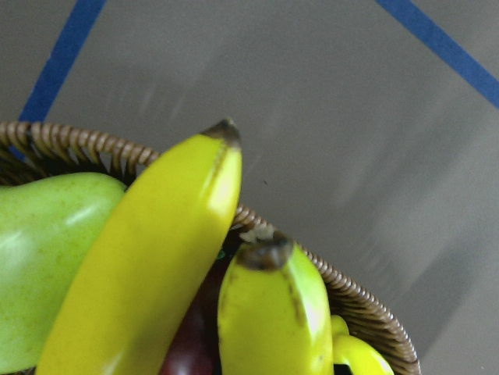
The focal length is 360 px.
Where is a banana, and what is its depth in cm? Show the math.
Position in the image: (143, 271)
Endpoints: (101, 231), (201, 281)
Size in the image = √((201 - 101)² + (281 - 231)²) = 112 px
True size ≈ 3.3 cm
Depth = focal length × true size / size in the image = 360 × 3.3 / 112 = 10.6 cm
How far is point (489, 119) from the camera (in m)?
0.198
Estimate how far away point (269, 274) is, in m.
0.103
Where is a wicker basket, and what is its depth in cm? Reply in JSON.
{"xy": [54, 148], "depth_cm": 13.6}
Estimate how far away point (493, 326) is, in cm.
24.6
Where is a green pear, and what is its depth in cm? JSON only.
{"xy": [52, 216], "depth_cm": 12.5}
